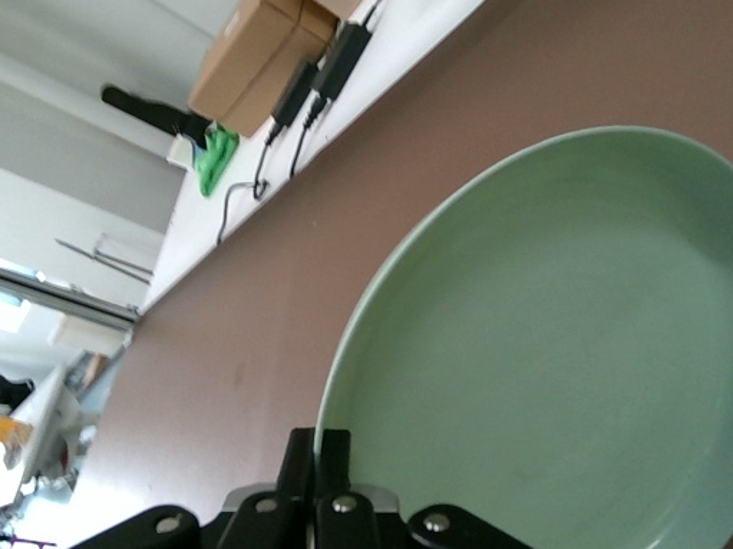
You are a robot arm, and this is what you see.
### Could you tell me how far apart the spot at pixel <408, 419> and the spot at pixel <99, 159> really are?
Roughly 2768 millimeters.

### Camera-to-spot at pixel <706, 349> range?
Roughly 174 millimeters.

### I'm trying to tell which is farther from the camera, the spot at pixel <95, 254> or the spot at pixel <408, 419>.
The spot at pixel <95, 254>.

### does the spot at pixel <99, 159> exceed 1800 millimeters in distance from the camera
Yep.

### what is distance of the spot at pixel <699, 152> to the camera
Roughly 146 millimeters.

